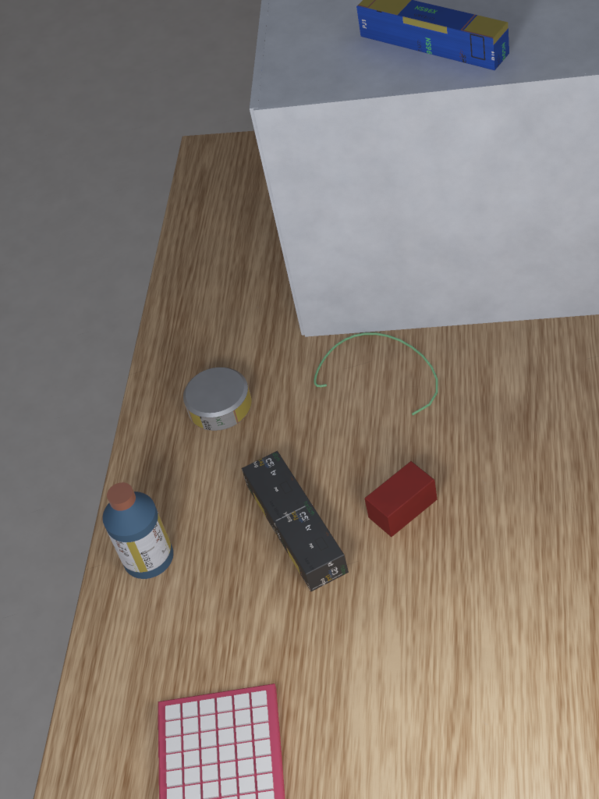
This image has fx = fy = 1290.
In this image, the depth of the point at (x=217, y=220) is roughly 1.93 m.
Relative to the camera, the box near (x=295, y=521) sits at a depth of 1.51 m.
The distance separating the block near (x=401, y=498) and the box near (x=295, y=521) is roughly 0.13 m.
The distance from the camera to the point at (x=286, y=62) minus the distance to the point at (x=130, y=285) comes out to -1.52 m.
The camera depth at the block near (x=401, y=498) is 1.50 m.
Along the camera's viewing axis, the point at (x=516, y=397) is 1.62 m out.
